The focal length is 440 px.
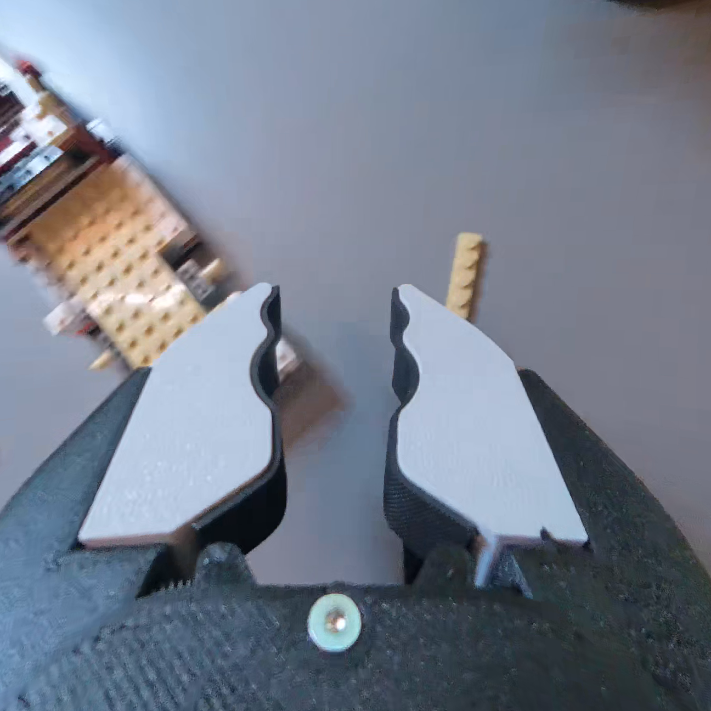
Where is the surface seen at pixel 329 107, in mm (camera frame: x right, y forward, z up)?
(-12, 186, 110)

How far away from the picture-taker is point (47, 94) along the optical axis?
14.6cm

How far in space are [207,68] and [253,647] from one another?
0.717 feet

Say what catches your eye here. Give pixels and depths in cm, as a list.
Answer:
- model (119,266): 16.3 cm
- long tan plate (467,278): 17.8 cm

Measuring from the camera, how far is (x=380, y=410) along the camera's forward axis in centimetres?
18.1

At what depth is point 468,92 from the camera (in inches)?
7.28

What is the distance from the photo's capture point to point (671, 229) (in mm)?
182

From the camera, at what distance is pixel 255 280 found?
0.601 feet

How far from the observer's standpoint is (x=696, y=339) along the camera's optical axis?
180mm

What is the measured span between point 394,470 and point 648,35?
8.89 inches

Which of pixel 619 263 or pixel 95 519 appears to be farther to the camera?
pixel 619 263

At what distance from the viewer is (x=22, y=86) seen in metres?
0.143

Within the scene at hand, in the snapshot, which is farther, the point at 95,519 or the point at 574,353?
the point at 574,353

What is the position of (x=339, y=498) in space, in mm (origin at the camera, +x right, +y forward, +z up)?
(-7, 179, -56)

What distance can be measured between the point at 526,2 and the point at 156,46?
167 mm

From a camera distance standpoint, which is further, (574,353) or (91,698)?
(574,353)

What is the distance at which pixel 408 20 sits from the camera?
0.186 m

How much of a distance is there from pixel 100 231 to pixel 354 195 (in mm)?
103
